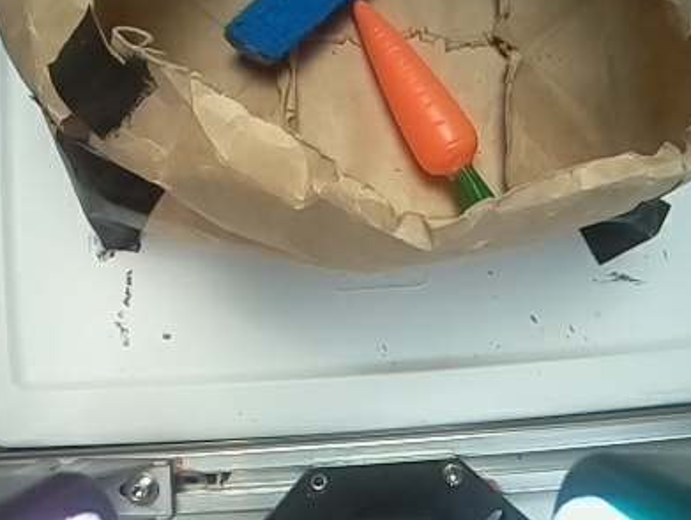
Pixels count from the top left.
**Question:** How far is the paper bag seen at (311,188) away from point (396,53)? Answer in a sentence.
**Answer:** The actual distance between the paper bag seen at (311,188) and point (396,53) is close to 13.2 cm.

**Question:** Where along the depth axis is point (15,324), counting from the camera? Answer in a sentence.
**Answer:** Point (15,324) is at a depth of 27.2 cm.

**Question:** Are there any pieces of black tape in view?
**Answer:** Yes, there are.

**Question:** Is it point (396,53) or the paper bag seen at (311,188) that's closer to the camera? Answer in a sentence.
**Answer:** Of the two, point (396,53) and the paper bag seen at (311,188), the one nearest the camera is the paper bag seen at (311,188).

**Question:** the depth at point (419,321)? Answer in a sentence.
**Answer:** From the viewpoint of this photo, point (419,321) is 28.0 cm away.

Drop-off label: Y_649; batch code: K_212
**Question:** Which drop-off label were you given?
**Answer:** Y_649

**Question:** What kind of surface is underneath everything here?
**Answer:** A white, scuffed plastic-looking surface

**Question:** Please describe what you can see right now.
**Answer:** An open brown paper bag with black tape on it sits on a white surface, holding a toy carrot and a blue object, with parts of a gripper along the bottom edge.

